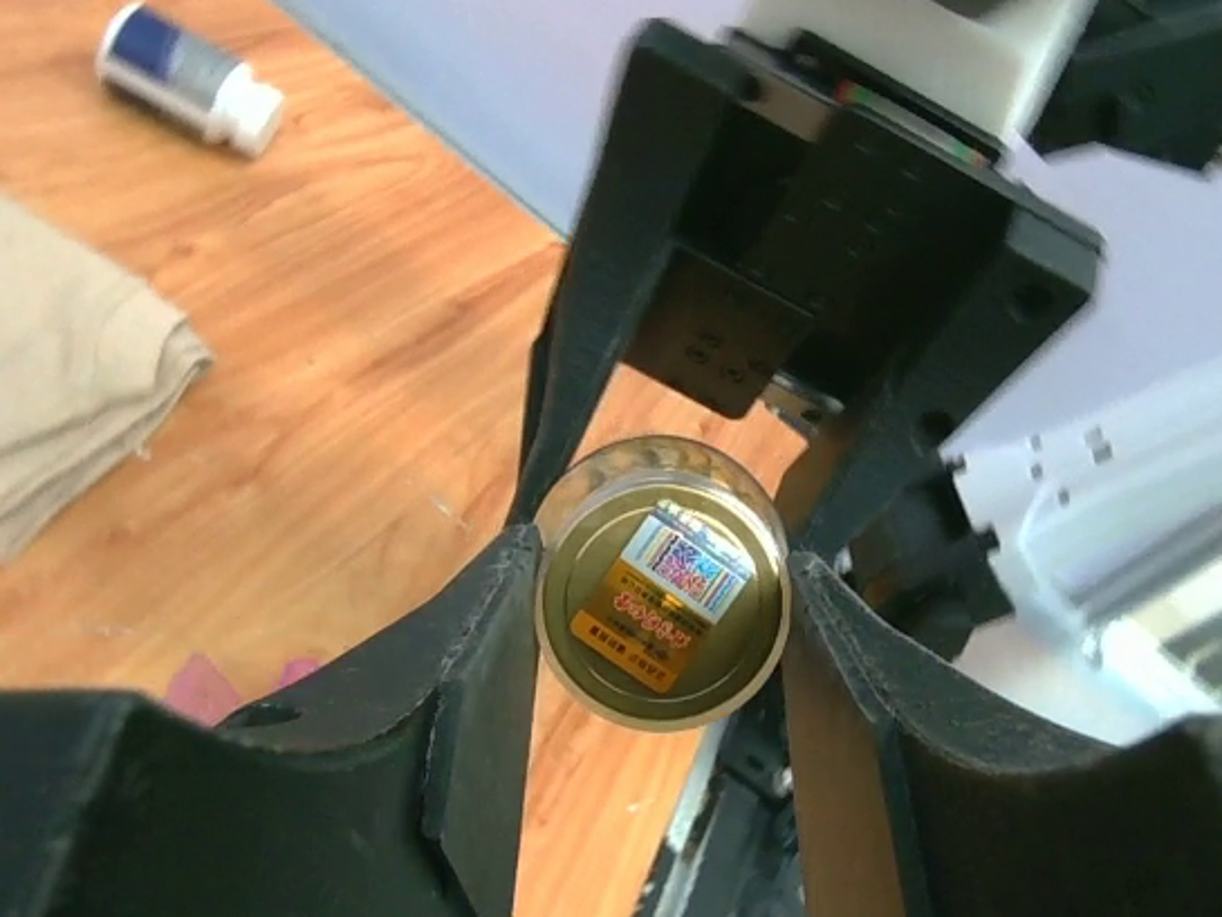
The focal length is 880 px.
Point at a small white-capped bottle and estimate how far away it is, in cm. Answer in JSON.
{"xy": [151, 57], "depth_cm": 47.5}
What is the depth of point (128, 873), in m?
0.04
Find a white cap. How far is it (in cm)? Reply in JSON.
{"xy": [256, 102], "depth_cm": 50.4}
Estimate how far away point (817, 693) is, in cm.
11.0
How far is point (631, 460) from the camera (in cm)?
14.0
